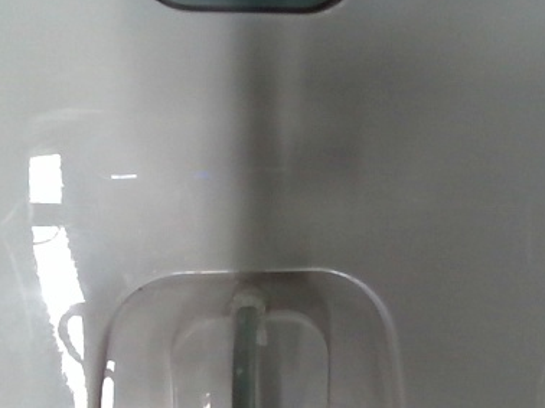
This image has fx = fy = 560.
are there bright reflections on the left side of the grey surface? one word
yes
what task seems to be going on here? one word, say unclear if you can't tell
unclear
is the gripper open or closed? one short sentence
Can't tell, no gripper fingers are clearly visible.
Estimate the distance between the camera and the spot at (219, 192). Round it. Don't use digits.
twenty-one centimetres
Could you check if the spot at (245, 365) is closer to the camera than 10 centimetres?
nope
What depth would a depth sensor at the camera report for pixel (56, 395)? Round it. Don't use digits.
twenty-one centimetres
